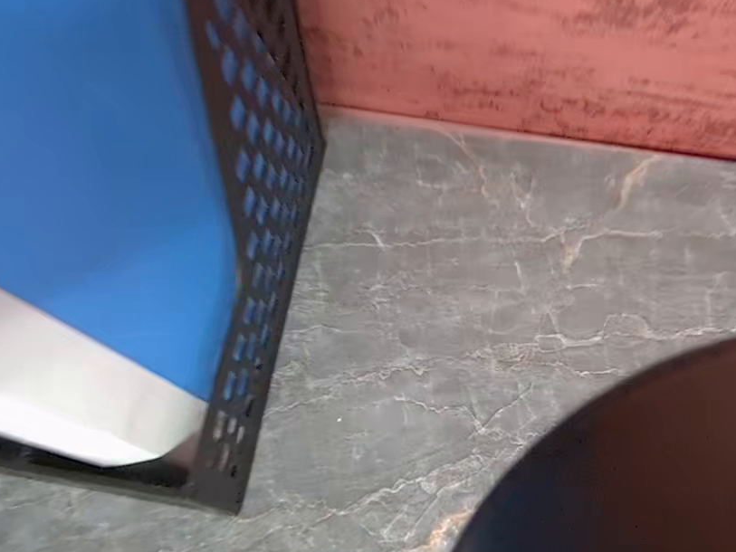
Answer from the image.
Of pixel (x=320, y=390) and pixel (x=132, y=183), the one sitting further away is pixel (x=320, y=390).
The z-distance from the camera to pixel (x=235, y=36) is 0.285 meters.
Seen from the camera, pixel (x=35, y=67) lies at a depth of 0.253 meters.
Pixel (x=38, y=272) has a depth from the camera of 0.255 meters.
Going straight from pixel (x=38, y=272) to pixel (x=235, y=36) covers 0.125 meters.
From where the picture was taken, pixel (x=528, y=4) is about 0.389 meters away.
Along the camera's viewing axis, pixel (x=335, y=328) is 0.416 meters out.
